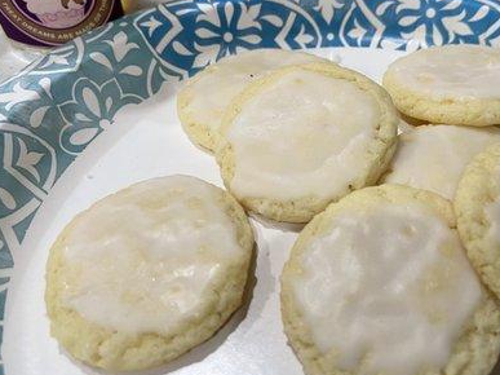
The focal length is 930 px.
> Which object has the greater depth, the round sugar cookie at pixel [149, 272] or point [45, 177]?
Looks like point [45, 177].
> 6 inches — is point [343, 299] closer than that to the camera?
No
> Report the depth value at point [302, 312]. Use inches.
About 10.0 inches.
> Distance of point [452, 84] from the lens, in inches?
Estimated at 12.2 inches.
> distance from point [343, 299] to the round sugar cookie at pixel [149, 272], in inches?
Close to 2.2 inches.
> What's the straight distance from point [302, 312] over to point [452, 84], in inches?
Straight line: 3.9 inches.
